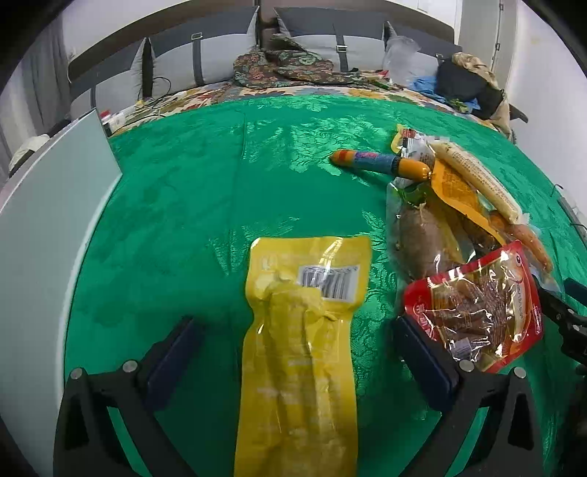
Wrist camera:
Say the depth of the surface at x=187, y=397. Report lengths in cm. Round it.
9cm.
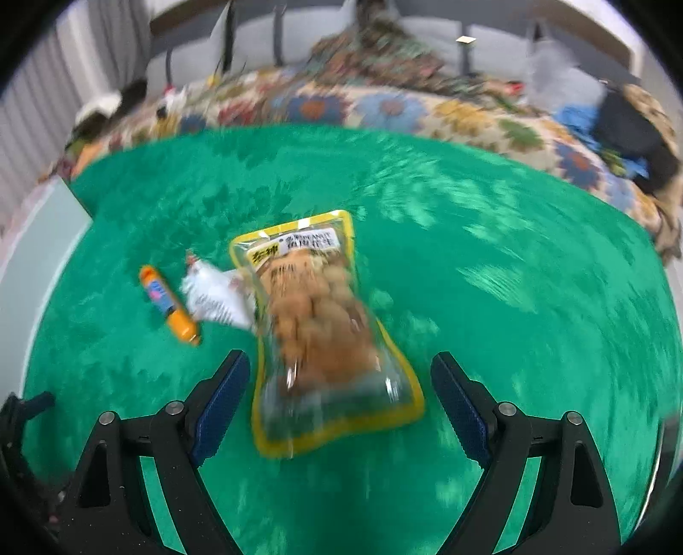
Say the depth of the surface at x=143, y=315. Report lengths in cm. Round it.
17cm.
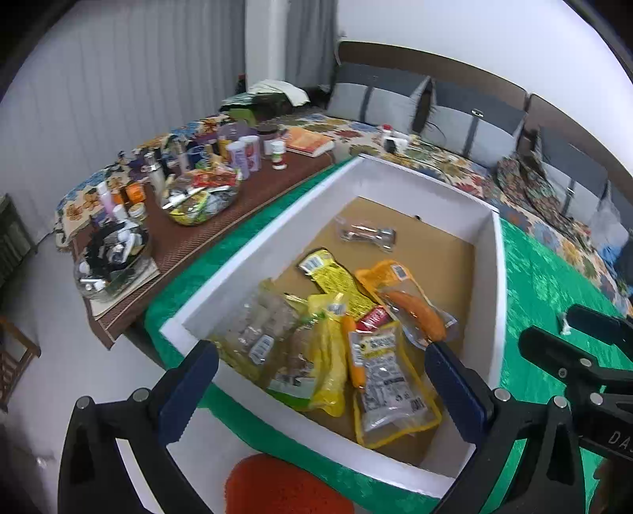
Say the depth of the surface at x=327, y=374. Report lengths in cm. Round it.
25cm.
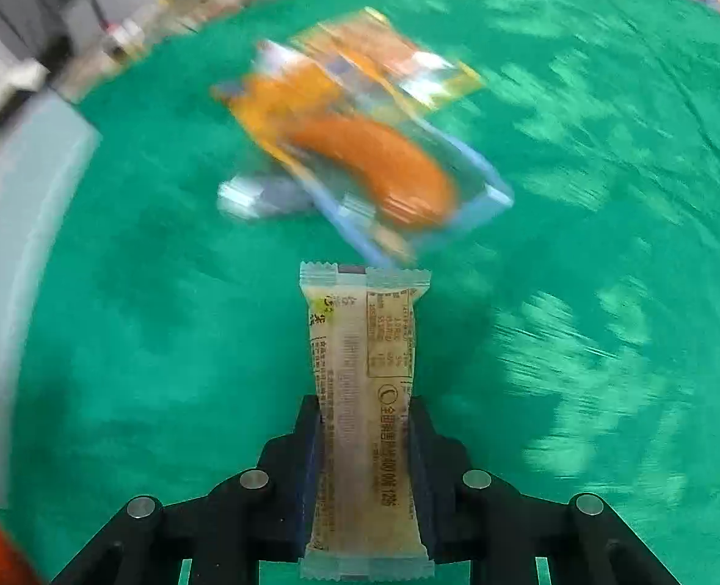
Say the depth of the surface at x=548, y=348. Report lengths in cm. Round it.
15cm.
